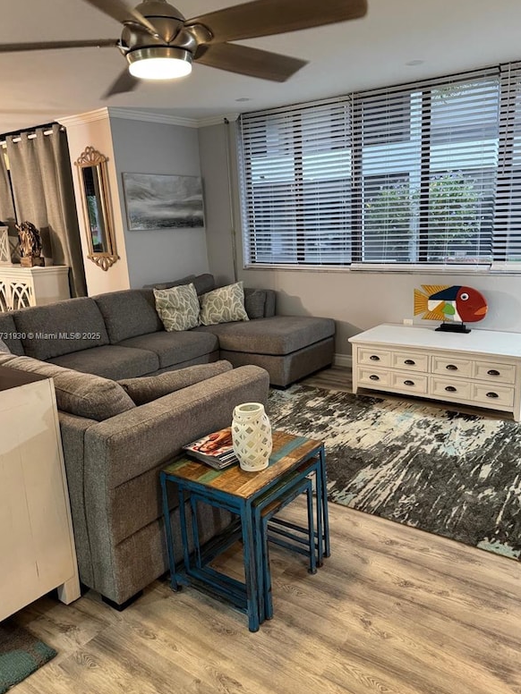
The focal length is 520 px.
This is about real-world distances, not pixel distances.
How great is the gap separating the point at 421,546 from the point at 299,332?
243 cm

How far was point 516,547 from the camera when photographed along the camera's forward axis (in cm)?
227

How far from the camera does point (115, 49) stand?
2.97 metres

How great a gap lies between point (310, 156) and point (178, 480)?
386 centimetres

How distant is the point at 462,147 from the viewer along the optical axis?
4.07 meters

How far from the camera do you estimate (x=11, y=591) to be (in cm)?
187

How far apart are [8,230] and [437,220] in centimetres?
479

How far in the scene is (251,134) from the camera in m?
5.27

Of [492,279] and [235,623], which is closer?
[235,623]

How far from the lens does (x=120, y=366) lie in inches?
150

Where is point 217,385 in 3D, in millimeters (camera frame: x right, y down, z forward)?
(-191, 167, 2314)

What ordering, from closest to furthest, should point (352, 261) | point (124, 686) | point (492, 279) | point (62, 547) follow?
point (124, 686), point (62, 547), point (492, 279), point (352, 261)

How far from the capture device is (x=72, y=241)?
5.48m

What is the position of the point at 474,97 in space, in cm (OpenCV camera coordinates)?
(165, -192, 396)

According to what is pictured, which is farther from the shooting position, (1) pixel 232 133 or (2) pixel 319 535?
(1) pixel 232 133

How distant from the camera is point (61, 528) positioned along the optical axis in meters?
2.00

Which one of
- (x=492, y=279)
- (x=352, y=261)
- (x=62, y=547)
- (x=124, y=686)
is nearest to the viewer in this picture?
(x=124, y=686)

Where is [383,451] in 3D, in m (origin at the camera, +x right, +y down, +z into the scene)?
(0.76, 0.64, 3.21)

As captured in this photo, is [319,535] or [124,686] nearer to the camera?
[124,686]

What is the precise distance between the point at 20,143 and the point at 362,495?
518cm

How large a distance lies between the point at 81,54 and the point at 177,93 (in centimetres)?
122

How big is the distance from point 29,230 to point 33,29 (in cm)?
320

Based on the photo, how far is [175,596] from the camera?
210cm
